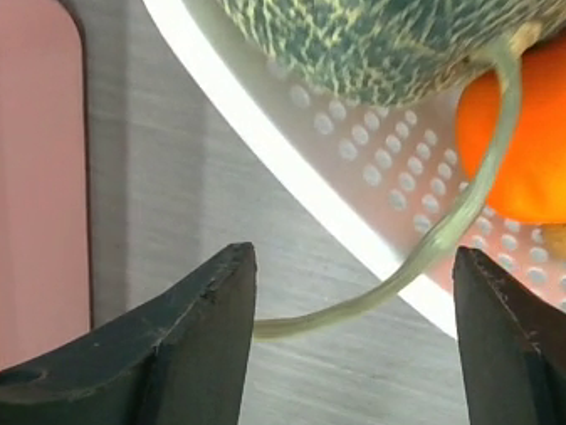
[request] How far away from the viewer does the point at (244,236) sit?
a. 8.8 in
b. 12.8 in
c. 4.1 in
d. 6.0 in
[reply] b
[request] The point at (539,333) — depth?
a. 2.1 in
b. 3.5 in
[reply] b
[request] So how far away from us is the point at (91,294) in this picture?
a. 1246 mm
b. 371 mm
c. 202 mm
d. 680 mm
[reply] b
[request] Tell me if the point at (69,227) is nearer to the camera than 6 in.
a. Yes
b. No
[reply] b
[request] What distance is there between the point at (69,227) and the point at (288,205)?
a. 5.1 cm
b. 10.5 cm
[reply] b
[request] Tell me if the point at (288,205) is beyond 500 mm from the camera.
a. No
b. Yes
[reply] a
